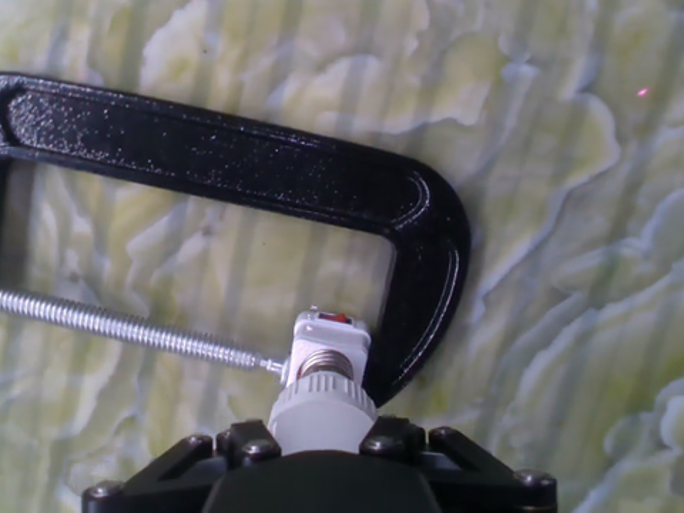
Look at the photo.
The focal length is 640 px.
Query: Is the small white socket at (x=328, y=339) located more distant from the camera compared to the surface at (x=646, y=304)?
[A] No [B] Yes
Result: A
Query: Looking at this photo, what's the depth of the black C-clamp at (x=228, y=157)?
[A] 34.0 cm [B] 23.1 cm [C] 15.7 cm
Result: A
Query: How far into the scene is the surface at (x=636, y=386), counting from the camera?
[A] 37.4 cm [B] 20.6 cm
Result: A
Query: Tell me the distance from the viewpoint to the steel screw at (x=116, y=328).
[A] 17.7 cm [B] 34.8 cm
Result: B
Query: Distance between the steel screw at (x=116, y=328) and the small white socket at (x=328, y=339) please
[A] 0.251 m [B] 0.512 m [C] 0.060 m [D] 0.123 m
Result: D
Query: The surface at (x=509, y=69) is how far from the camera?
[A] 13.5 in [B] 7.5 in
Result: A
